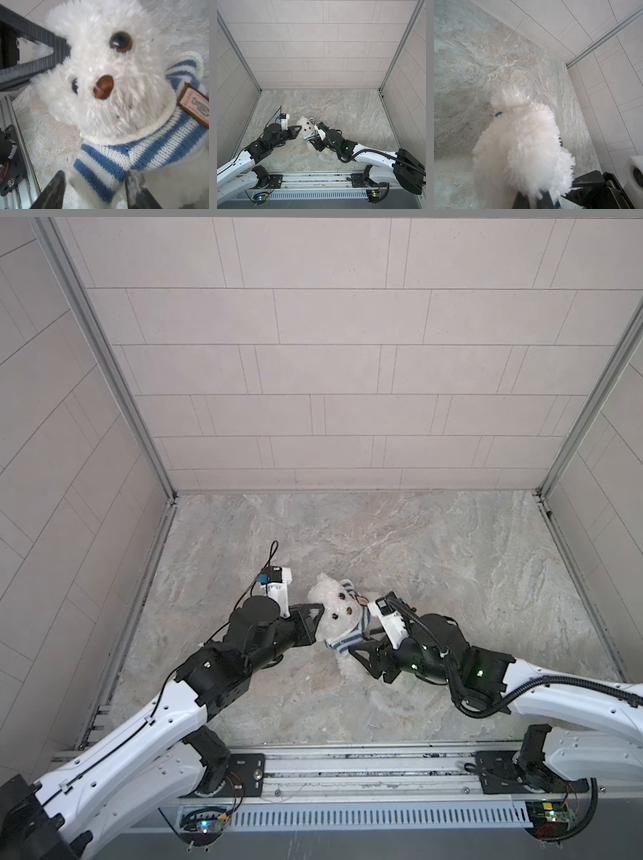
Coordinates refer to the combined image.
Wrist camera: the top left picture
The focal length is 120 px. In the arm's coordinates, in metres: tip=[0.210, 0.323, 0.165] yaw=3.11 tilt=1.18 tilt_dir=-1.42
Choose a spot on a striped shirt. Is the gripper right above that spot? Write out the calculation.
Striped shirt: at (143, 150)
Where the gripper would land: (130, 196)
Error right in the picture ≈ 0.042 m
Error up in the picture ≈ 0.015 m
Picture right, in the arm's axes = (cos(yaw), sin(yaw)) = (cos(3.11), sin(3.11)) = (-1.000, 0.032)
Picture up, in the arm's axes = (-sin(yaw), cos(yaw)) = (-0.032, -1.000)
Move = error right * picture right + error up * picture up = 0.042 * (-1.000, 0.032) + 0.015 * (-0.032, -1.000) = (-0.042, -0.014) m
Goal = tip + move = (0.210, 0.323) + (-0.042, -0.014) = (0.168, 0.309) m
Length of the move = sqrt((-0.042)^2 + (-0.014)^2) = 0.044 m
Lined up (within 0.02 m)? 0.044 >= 0.02, so no
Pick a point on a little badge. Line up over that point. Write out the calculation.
Little badge: at (197, 105)
Where the gripper would land: (130, 196)
Error right in the picture ≈ 0.092 m
Error up in the picture ≈ 0.047 m
Picture right, in the arm's axes = (cos(yaw), sin(yaw)) = (cos(3.11), sin(3.11)) = (-1.000, 0.032)
Picture up, in the arm's axes = (-sin(yaw), cos(yaw)) = (-0.032, -1.000)
Move = error right * picture right + error up * picture up = 0.092 * (-1.000, 0.032) + 0.047 * (-0.032, -1.000) = (-0.094, -0.044) m
Goal = tip + move = (0.210, 0.323) + (-0.094, -0.044) = (0.116, 0.279) m
Length of the move = sqrt((-0.094)^2 + (-0.044)^2) = 0.104 m
Lined up already (within 0.02 m)? 0.104 >= 0.02, so no
